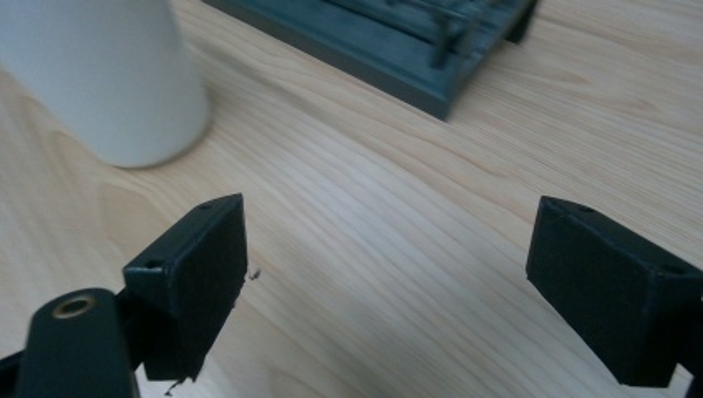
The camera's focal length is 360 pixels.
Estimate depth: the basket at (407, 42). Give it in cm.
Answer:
20.5 cm
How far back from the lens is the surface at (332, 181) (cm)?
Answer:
17.5 cm
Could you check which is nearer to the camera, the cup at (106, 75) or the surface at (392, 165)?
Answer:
the cup at (106, 75)
